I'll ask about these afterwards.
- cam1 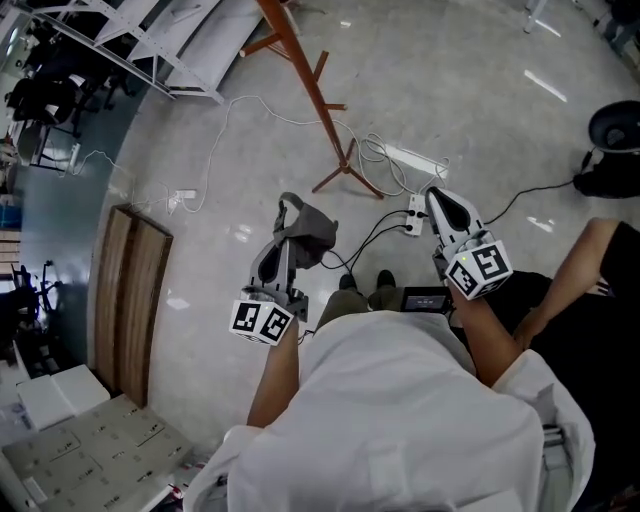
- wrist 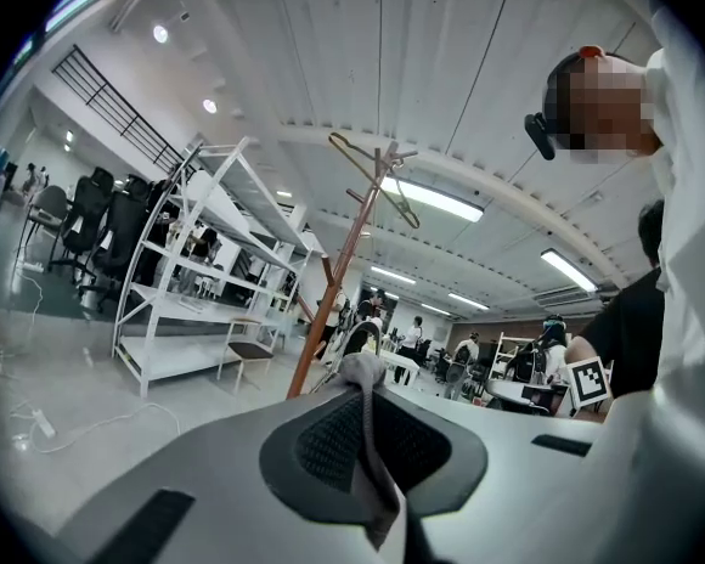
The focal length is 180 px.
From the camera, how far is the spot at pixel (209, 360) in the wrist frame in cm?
151 centimeters
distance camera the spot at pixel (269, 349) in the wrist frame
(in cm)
264 centimeters
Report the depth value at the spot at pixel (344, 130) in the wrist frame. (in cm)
174 centimeters
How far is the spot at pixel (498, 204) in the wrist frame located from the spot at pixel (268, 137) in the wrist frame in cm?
297 centimeters
